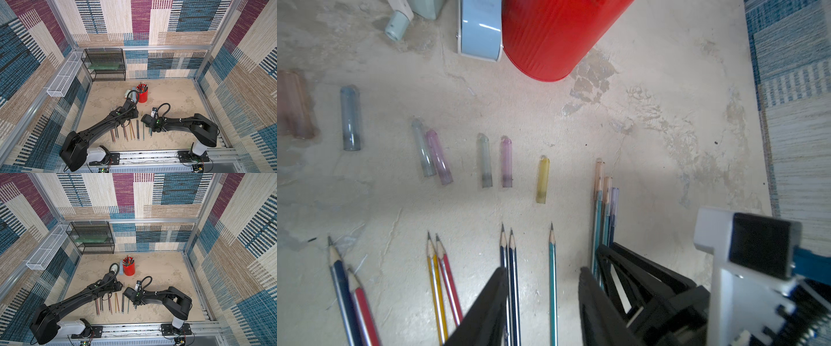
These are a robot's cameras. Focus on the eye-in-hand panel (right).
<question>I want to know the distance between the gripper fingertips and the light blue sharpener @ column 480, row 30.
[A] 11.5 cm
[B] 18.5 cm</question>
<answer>[B] 18.5 cm</answer>
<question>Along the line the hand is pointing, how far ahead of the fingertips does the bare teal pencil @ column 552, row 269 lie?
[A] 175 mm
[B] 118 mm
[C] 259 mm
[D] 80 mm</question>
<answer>[D] 80 mm</answer>
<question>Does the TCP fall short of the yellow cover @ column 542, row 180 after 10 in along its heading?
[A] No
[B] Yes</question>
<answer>[A] No</answer>
